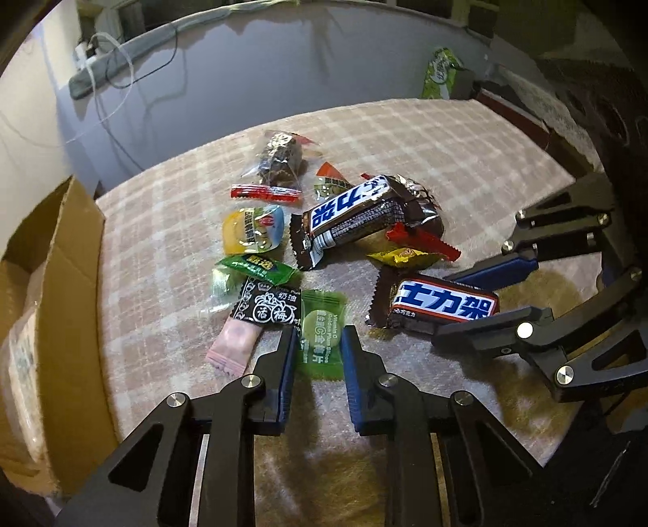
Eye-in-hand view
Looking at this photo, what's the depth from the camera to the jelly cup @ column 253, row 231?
about 15 centimeters
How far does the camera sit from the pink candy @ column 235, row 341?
about 13 centimeters
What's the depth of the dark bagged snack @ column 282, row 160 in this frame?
about 17 centimeters
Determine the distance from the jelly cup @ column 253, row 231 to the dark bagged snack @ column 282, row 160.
about 7 centimeters
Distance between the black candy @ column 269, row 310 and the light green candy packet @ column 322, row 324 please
about 3 centimeters
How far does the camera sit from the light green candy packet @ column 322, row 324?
about 12 centimeters
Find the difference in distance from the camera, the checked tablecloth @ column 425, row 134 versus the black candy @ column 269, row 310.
about 11 centimeters
